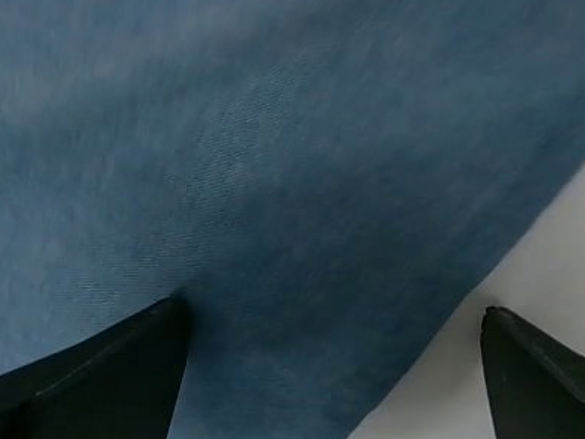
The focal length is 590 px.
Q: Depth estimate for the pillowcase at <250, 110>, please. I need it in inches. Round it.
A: 6 in.
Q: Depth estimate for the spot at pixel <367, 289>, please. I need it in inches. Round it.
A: 6 in.
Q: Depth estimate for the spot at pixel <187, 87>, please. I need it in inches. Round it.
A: 6 in.
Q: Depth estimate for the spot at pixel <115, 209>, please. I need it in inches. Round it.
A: 6 in.
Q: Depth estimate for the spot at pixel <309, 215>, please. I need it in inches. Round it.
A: 6 in.
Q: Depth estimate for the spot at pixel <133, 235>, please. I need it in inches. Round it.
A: 6 in.
